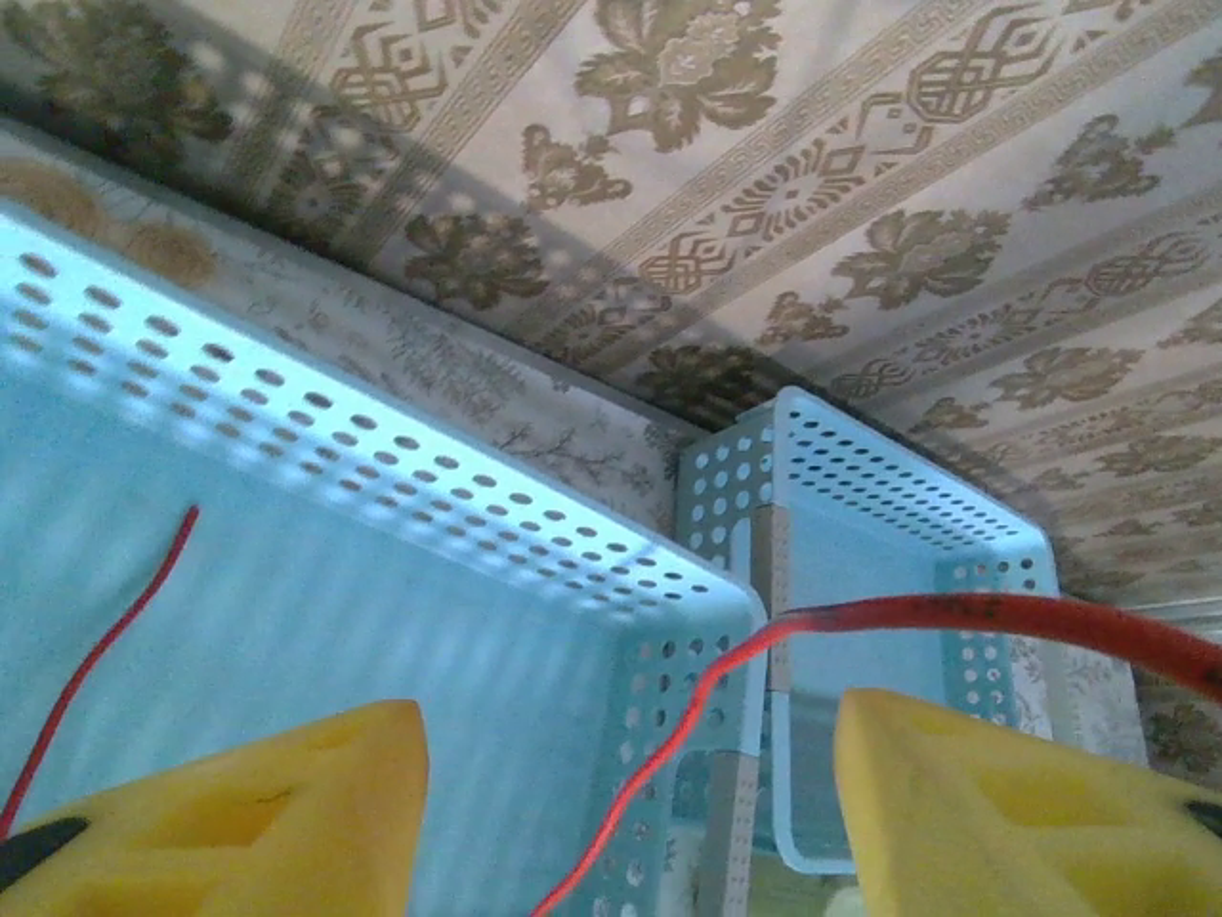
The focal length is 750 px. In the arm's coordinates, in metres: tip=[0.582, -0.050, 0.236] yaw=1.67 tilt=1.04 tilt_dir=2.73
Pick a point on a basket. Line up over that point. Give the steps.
Basket: at (371, 558)
Where the gripper would land: (229, 758)
Error right in the picture ≈ 0.037 m
Error up in the picture ≈ 0.073 m
Picture right, in the arm's axes = (cos(yaw), sin(yaw)) = (cos(1.67), sin(1.67)) = (-0.099, 0.995)
Picture up, in the arm's axes = (-sin(yaw), cos(yaw)) = (-0.995, -0.099)
Move = error right × picture right + error up × picture up = 0.037 × (-0.099, 0.995) + 0.073 × (-0.995, -0.099) = (-0.076, 0.030) m
New position = tip + move = (0.582, -0.050) + (-0.076, 0.030) = (0.506, -0.020) m
Distance to move = √((-0.076)² + 0.030²) = 0.082 m
Already lined up (within 0.02 m)? 0.082 ≥ 0.02, so no
